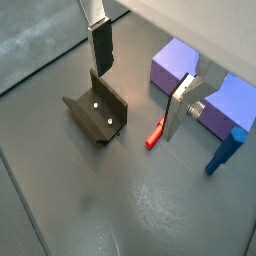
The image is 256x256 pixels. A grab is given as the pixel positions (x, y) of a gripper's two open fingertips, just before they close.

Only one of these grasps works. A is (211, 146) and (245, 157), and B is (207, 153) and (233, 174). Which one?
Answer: A

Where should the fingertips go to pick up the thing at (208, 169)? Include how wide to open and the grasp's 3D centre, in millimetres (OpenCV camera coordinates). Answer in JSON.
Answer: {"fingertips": [[216, 135], [239, 160]], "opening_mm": 43, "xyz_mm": [169, 25, 255]}

